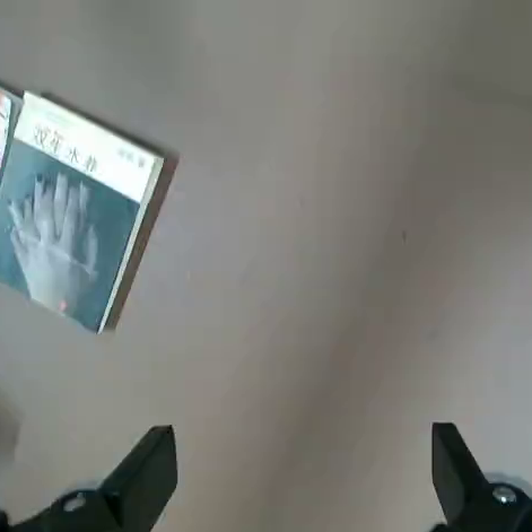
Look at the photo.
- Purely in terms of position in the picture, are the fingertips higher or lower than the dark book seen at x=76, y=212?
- lower
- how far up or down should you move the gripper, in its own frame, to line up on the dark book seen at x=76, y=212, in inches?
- up by 3.2 in
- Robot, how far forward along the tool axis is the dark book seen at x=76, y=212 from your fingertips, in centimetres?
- 31.4 cm
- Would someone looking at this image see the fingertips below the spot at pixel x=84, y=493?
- no
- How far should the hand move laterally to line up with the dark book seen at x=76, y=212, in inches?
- left by 10.3 in
